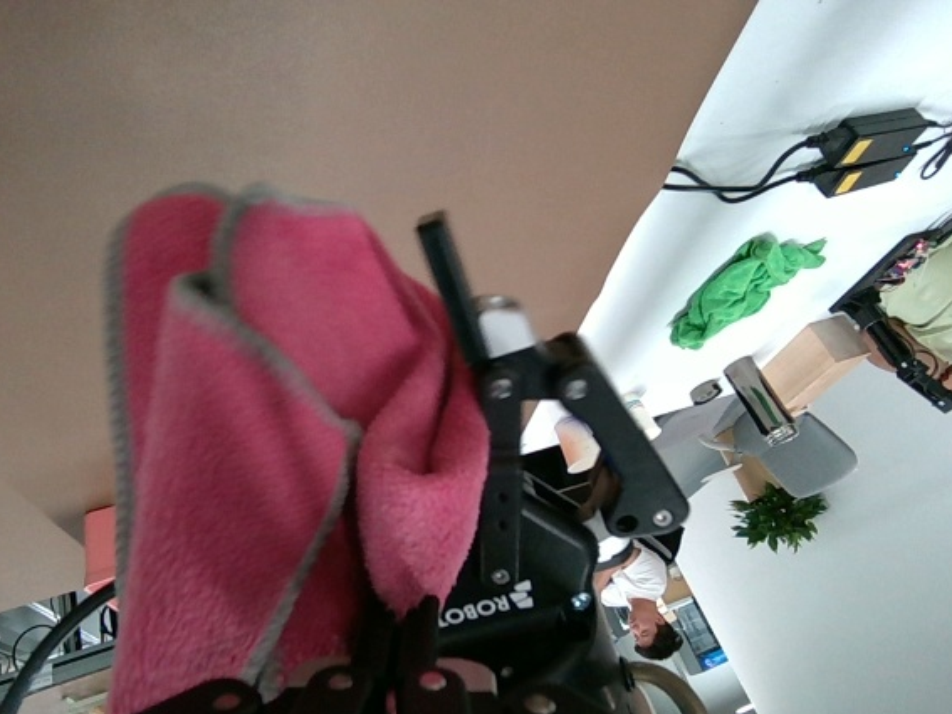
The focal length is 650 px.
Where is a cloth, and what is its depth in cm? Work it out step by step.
Position in the image: (301, 429)
Edges: (298, 200), (300, 662)
Apparent span = √((300 − 298)² + (662 − 200)²) = 462 px
Actual span ≈ 11.7 cm
Distance = focal length × actual span / apparent span = 650 × 11.7 / 462 = 16.5 cm
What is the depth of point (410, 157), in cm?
51.6
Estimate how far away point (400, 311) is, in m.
0.182
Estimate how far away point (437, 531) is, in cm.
14.9
